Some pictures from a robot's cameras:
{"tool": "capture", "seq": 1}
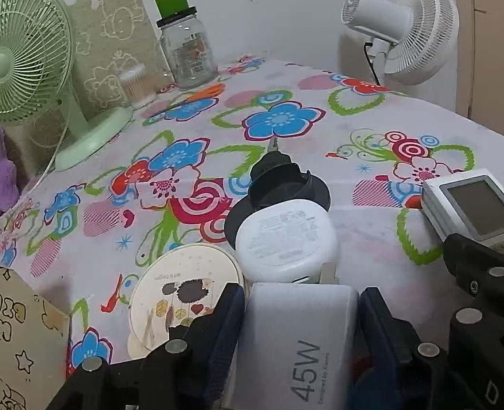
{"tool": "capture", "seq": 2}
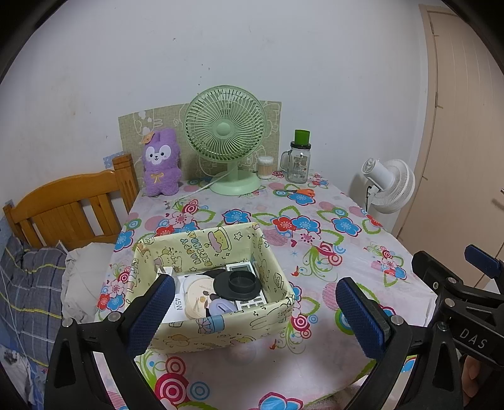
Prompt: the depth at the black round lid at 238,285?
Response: 10.6 in

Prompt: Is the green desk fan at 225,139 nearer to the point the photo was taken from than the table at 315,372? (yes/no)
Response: no

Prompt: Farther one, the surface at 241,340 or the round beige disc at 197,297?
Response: the round beige disc at 197,297

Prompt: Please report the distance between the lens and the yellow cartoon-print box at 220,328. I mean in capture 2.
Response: 6.8 in

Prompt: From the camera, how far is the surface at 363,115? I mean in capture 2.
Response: 28.1 in

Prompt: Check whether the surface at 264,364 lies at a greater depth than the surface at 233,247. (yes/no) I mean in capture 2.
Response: no

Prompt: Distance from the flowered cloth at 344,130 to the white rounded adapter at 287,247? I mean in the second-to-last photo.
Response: 5.7 in

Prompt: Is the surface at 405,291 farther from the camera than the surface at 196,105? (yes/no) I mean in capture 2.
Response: no

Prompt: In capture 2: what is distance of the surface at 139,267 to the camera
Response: 9.1 in

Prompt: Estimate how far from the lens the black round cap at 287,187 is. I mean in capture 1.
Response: 7.2 in

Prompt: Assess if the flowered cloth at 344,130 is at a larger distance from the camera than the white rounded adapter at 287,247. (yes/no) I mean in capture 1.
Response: yes

